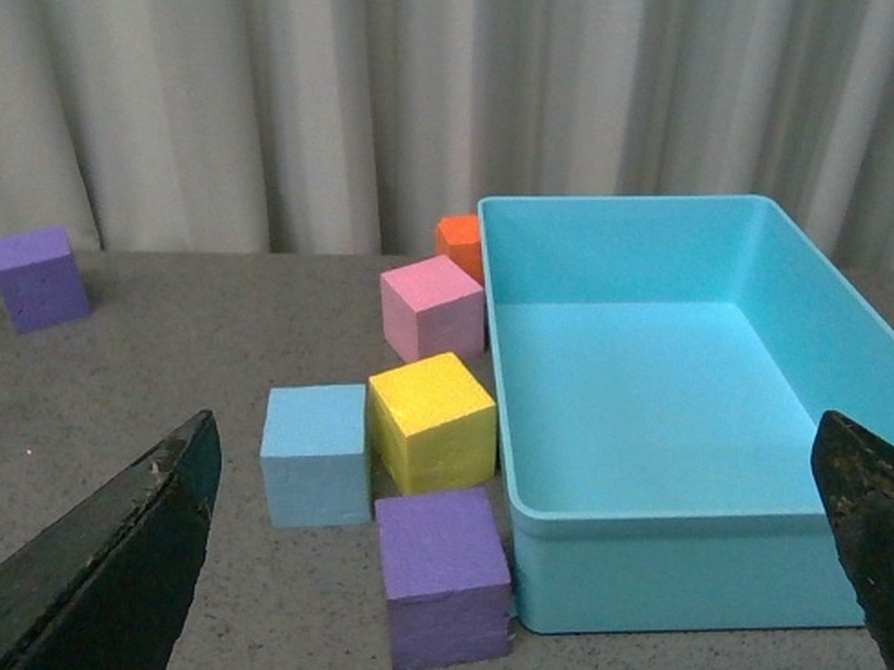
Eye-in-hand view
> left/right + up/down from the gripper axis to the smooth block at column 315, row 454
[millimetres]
80 millimetres left / 224 millimetres down
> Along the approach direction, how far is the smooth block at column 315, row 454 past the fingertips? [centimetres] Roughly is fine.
22 centimetres
